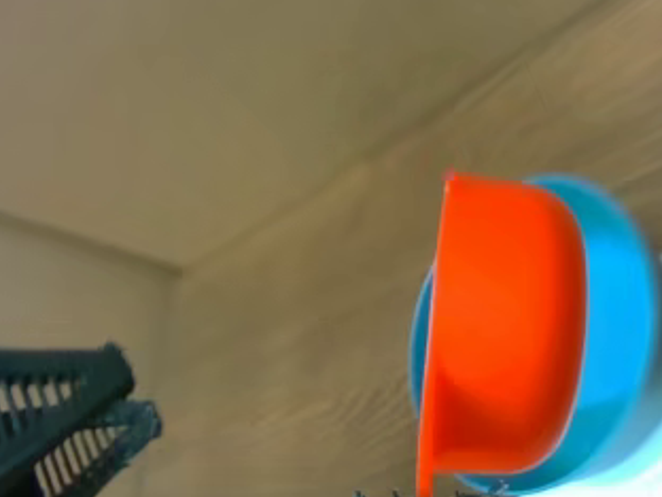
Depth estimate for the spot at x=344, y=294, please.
about 68.5 centimetres

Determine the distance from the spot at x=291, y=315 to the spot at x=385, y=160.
about 19.9 centimetres

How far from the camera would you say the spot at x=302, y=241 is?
about 79.3 centimetres

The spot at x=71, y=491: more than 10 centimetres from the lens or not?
yes

